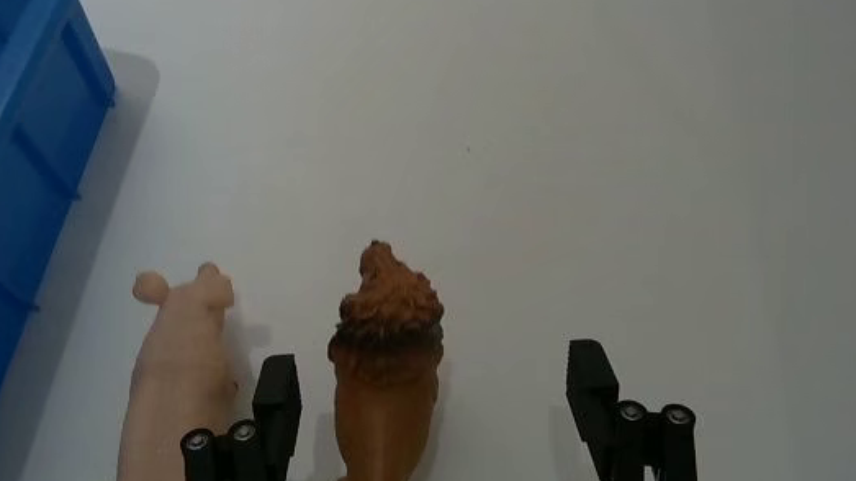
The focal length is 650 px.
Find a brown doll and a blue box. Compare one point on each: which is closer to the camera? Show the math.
Brown doll: pixel (387, 344), depth ≈ 17.2 cm
Blue box: pixel (4, 87), depth ≈ 19.7 cm
Compare the depths: 17.2 < 19.7
Answer: brown doll
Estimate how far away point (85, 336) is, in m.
0.233
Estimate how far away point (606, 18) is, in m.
0.334
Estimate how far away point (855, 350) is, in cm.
25.7
